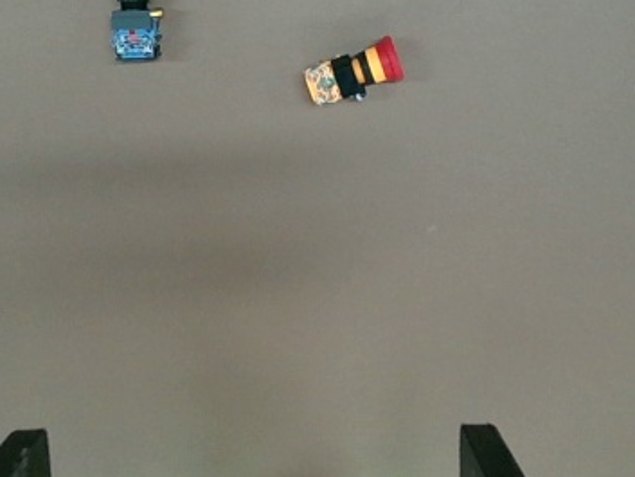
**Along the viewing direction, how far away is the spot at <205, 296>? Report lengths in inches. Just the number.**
25.6

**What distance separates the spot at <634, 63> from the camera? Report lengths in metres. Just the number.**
0.572

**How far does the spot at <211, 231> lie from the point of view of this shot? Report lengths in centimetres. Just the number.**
62.9

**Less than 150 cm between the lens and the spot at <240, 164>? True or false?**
True.

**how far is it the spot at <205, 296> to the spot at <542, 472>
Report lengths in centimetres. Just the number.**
36.9

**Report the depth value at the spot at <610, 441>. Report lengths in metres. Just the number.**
0.685

